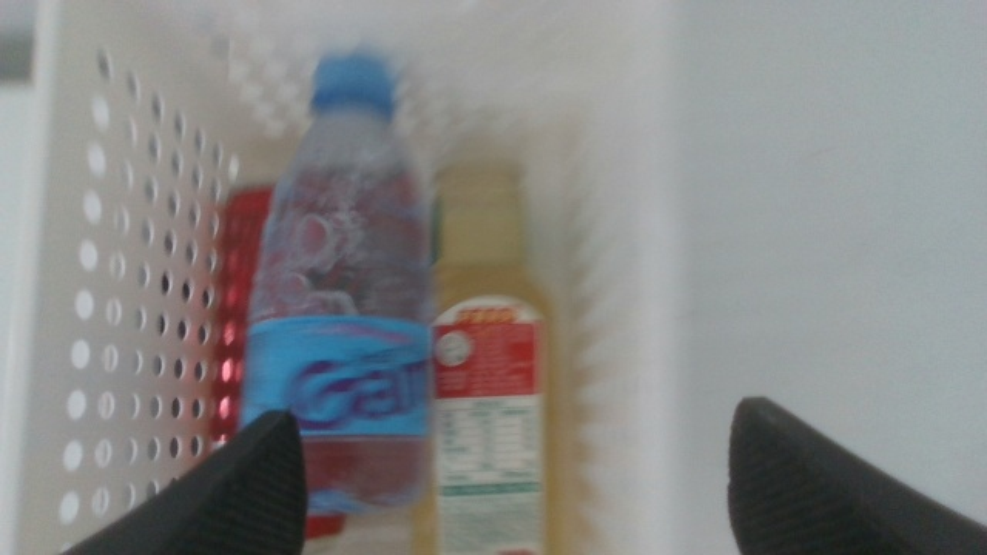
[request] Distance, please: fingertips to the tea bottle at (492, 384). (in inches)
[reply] 5.4
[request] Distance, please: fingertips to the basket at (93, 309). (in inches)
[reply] 6.5
